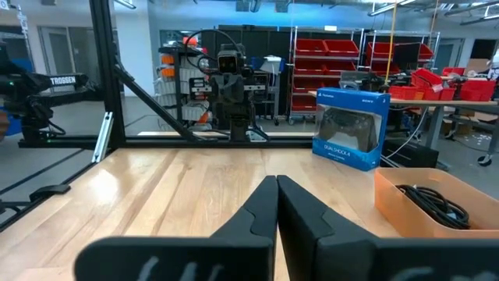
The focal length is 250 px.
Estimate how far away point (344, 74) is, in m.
3.171
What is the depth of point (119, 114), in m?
0.712
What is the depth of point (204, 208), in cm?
44.1
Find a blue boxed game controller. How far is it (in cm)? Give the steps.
Position in the image: (352, 110)
Opposite edges: (345, 164), (354, 89)
Span in pixels = sqrt((354 - 345)^2 + (164 - 89)^2) = 76 px
Physical span: about 18.6 cm
Distance = focal length * physical span / span in pixels = 250 * 18.6 / 76 = 61.2 cm
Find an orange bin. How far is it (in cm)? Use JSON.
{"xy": [415, 225], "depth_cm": 34.7}
